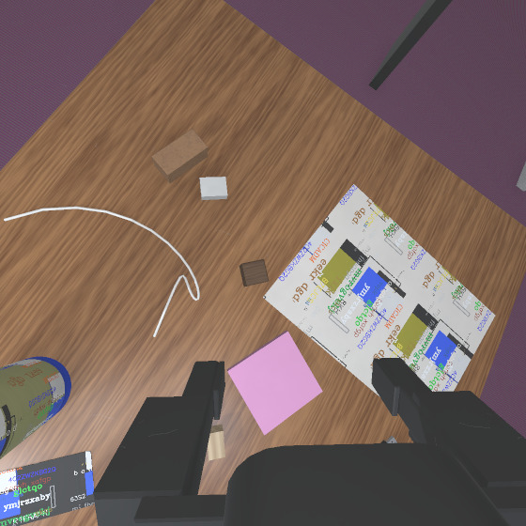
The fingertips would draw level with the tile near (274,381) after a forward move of 0.19 m.
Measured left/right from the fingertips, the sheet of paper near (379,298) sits 0.15 m to the right.
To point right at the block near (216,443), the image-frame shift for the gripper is down.
